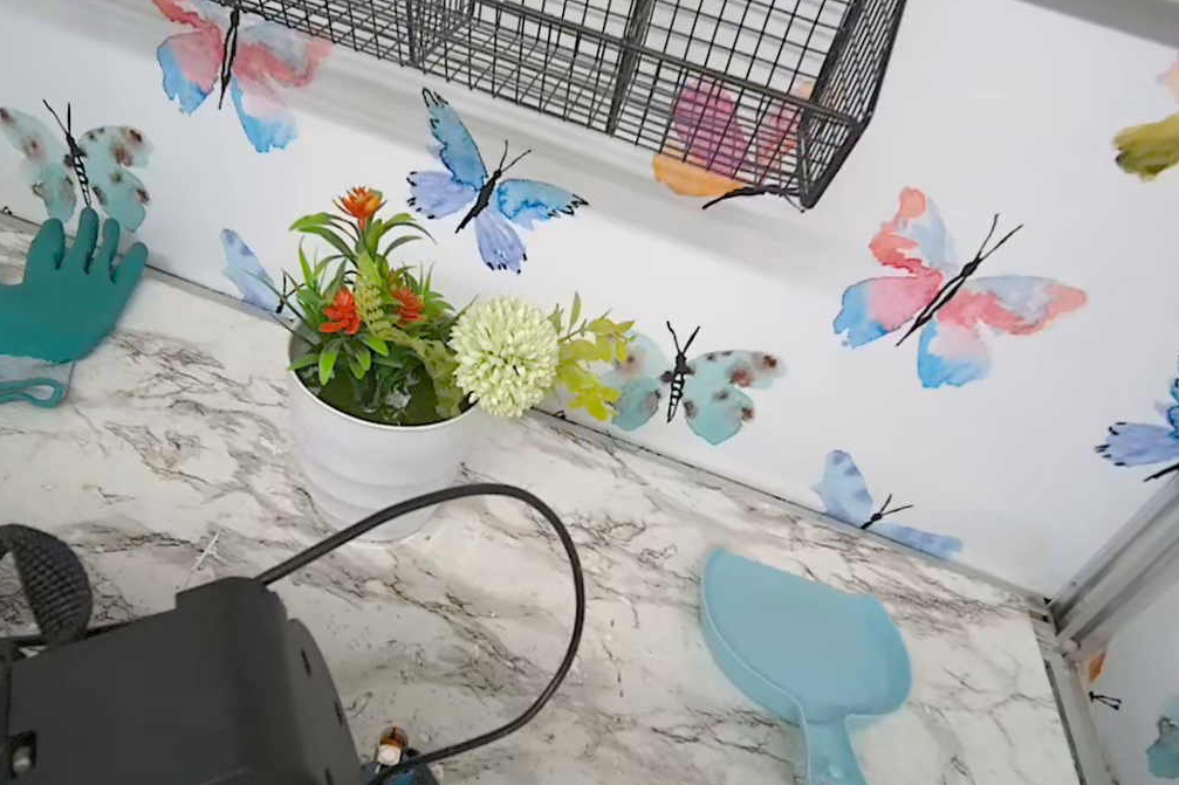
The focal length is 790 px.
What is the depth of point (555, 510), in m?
0.59
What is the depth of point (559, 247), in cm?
61.5
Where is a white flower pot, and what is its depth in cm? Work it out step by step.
Pixel: (368, 466)
Opposite edges: (293, 442), (458, 476)
Apparent size = √((458 − 293)² + (476 − 442)²) = 168 px
Actual size ≈ 10.4 cm
Distance = focal length × actual size ÷ apparent size = 790 × 10.4 ÷ 168 = 48.9 cm
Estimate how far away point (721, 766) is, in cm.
47.1
